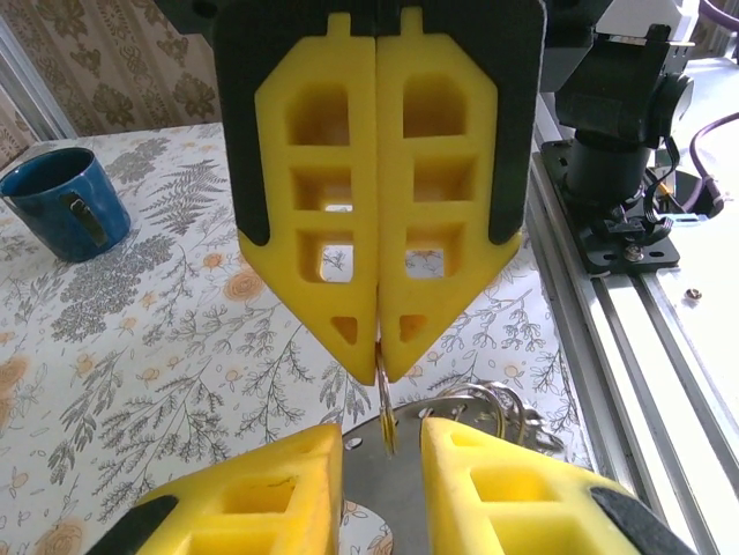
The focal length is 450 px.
> How far are the pincers' tips from the dark blue mug? Use metres.
0.438 m.
